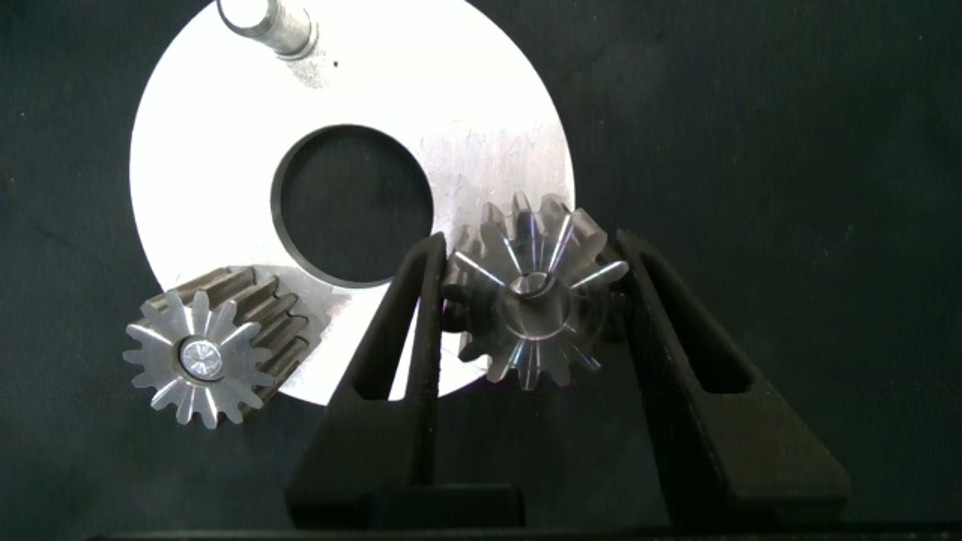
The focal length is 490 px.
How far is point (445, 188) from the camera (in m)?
0.149
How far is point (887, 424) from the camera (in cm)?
17.3
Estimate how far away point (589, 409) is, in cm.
17.4
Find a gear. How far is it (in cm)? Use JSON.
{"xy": [526, 280], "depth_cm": 10.1}
